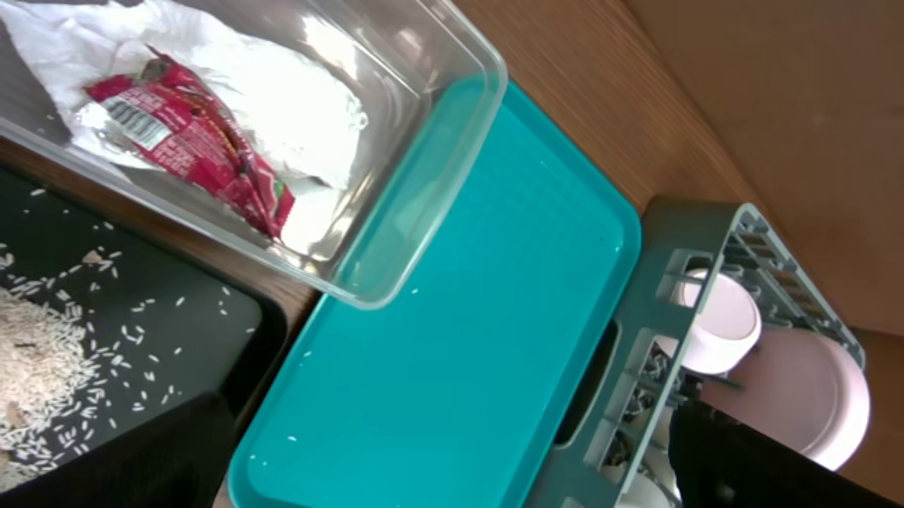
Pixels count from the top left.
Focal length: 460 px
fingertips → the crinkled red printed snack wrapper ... 9.5 inches
